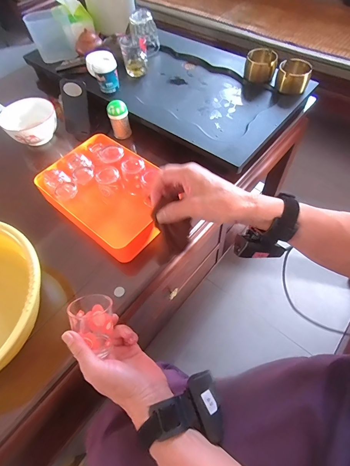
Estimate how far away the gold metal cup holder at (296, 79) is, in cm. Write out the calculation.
Endpoints: (293, 58), (293, 95)
Physical size ≈ 9.3 cm
Size in the image = 95 − 58 = 37 px
Focal length ≈ 280 px
Depth = focal length × physical size ÷ size in the image = 280 × 9.3 ÷ 37 = 70.4 cm
